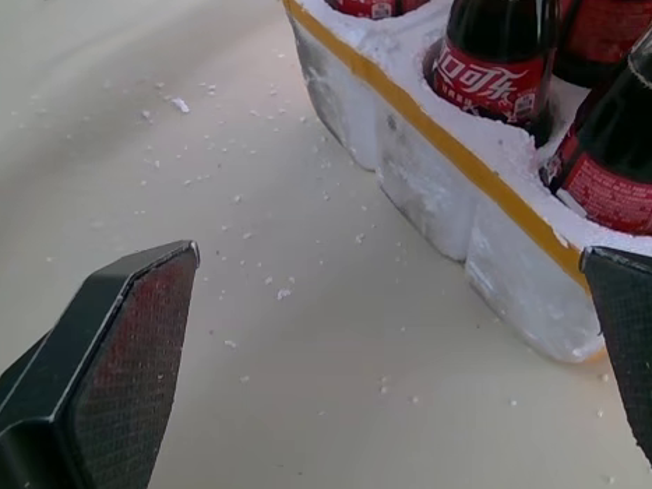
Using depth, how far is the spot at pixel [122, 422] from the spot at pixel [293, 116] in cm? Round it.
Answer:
34
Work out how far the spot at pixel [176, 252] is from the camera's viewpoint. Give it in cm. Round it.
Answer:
9
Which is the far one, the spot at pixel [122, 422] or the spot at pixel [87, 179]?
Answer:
spot at pixel [87, 179]
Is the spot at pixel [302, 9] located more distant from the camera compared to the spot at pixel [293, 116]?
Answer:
No
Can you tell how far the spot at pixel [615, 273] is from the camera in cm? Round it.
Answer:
9
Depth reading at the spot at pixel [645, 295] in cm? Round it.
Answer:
8
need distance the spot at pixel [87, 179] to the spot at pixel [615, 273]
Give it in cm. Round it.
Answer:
34
